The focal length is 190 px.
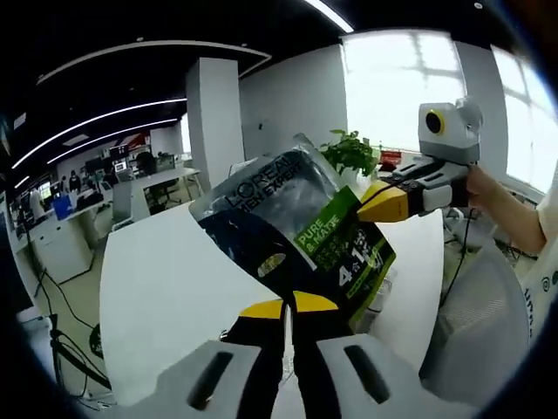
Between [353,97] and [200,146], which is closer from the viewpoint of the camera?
[353,97]

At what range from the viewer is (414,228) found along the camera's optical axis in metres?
0.547

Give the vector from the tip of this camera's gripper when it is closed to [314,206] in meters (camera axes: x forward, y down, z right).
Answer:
(0.014, -0.053, 0.026)

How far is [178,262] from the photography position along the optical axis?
18.55 inches

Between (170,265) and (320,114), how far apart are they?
8.953ft

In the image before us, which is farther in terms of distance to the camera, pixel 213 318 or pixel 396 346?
pixel 213 318

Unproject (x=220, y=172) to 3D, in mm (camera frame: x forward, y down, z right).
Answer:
(2736, -575, -992)

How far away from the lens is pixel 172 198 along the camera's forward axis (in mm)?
3032

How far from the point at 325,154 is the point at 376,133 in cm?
158.6

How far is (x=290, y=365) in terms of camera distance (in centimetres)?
21.0

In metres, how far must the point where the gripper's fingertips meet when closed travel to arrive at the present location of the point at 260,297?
0.275

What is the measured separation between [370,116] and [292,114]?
4.187ft

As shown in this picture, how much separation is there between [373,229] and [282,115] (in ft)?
10.400

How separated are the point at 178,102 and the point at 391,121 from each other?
5135mm

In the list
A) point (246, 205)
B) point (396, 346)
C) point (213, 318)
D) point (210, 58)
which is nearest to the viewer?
point (246, 205)

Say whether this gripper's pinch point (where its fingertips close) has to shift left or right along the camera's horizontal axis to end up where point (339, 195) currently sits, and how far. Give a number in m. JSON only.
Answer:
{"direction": "right", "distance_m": 0.050}

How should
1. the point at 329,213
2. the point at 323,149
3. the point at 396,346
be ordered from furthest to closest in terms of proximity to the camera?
1. the point at 323,149
2. the point at 396,346
3. the point at 329,213

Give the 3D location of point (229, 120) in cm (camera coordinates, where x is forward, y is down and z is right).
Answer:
(262.6, -141.0, -86.0)

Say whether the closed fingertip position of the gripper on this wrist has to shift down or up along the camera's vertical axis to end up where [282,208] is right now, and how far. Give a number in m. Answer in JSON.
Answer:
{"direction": "up", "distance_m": 0.051}

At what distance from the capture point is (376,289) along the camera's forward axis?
148mm

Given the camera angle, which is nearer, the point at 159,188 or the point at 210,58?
the point at 210,58

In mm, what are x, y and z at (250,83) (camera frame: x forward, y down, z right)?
(3051, -2531, -661)

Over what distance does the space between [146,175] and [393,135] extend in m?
4.176

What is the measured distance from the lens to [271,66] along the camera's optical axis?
2654 millimetres

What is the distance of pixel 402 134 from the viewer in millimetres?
1868

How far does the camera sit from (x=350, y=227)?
14.9cm

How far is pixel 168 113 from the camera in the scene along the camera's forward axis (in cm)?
414.4
